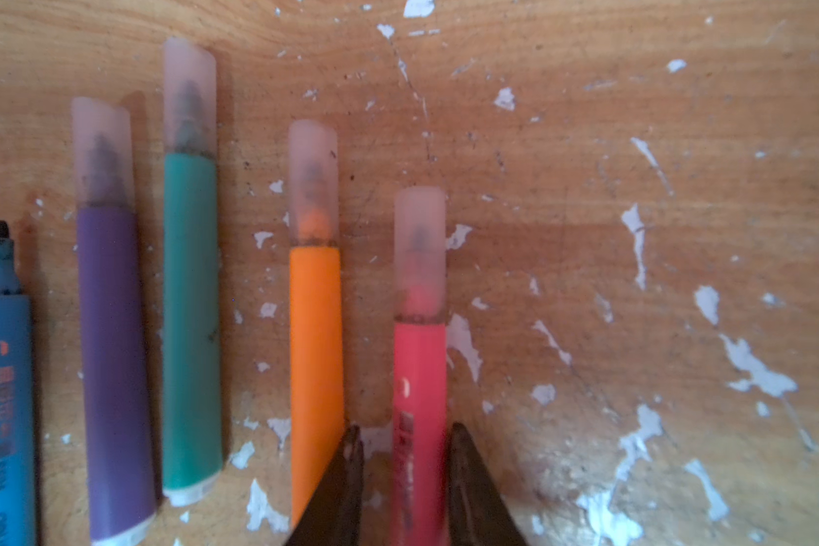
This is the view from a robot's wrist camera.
If the teal-green pen at (x=190, y=217) were shoved to the right across the picture, would it head toward the edge or the middle? Answer in JSON.
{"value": "the middle"}
After a horizontal flip of the picture, which one should I tell a viewer is the rightmost, the cap at (x=99, y=120) or the orange pen at (x=315, y=330)? Answer in JSON.
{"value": "the cap"}
If the orange pen at (x=315, y=330) were pushed straight away from the teal-green pen at (x=190, y=217), which way would it move from the camera's view, right or left? Answer in JSON.
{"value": "right"}
If this photo were rotated 180 degrees, which side of the purple pen at (x=121, y=496) would the pink pen at (x=417, y=537) be on: right or left? Answer in JSON.
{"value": "left"}
Should the operator aim the camera further right or left to frame the purple pen at (x=121, y=496) in the middle? Answer in JSON.
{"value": "left"}
